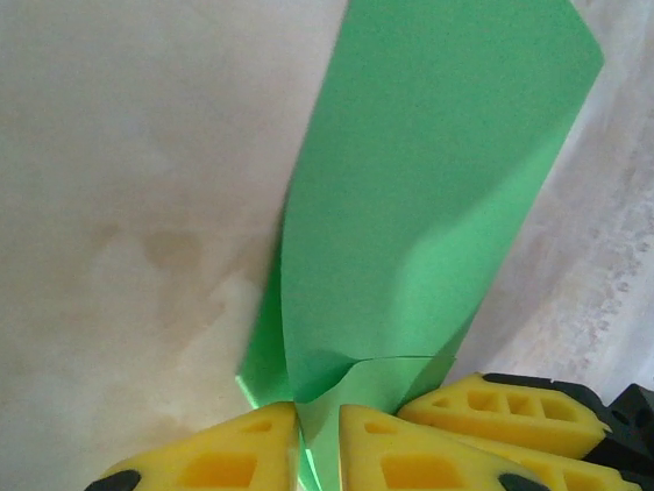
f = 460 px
What distance separates the paper at (440,186) from the camera? (Unit: millimetres) Reply in plain English.
=> Close to 117 mm.
Estimate how far from the lens the spot at (397,185) is. (Unit: millimetres) Reply in plain English.
=> I'd say 104 mm.
Give me the range from the camera to the spot at (382,192). (Unit: millimetres) Reply in plain English.
=> It's roughly 101 mm from the lens.
which is deeper the spot at (370,320) or the spot at (545,393)
Reply in plain English.
=> The spot at (545,393) is deeper.
Q: distance between the spot at (45,280) and the paper at (440,186)? (Unit: millimetres) Reply in plain English.
=> About 90 mm, straight-line.
Compared to the spot at (115,297), how much farther from the lens is the spot at (549,408)? (Unit: millimetres) Reply in plain English.
=> Looks like 84 mm.
From the camera, how far is the spot at (45,280)? (Unit: millimetres) Reply in plain English.
=> About 58 mm.
